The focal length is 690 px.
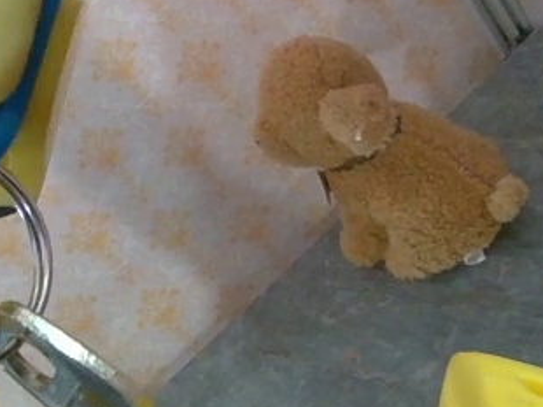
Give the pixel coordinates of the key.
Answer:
(74, 393)

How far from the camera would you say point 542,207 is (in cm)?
59.8

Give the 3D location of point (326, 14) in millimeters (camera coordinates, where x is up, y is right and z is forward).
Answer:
(218, 63, 786)

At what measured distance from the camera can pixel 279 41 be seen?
2.532 ft

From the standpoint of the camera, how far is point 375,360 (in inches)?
22.93

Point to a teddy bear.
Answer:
[386, 165]

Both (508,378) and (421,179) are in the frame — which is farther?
(421,179)

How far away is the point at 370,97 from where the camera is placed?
506 mm

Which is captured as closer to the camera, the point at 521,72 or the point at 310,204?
the point at 521,72

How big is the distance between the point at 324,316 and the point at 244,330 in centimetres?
10.0

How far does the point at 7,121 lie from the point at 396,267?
1.902 feet

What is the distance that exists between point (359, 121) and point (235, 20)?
0.999 feet

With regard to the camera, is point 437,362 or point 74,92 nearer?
point 437,362

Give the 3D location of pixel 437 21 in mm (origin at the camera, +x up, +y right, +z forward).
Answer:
(222, 200, 845)

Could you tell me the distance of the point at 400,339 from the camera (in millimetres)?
585

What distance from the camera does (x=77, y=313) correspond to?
2.479 feet

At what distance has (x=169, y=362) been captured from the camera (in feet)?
2.670

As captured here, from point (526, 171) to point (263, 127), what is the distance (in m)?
0.240

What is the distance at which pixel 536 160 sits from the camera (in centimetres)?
64.6
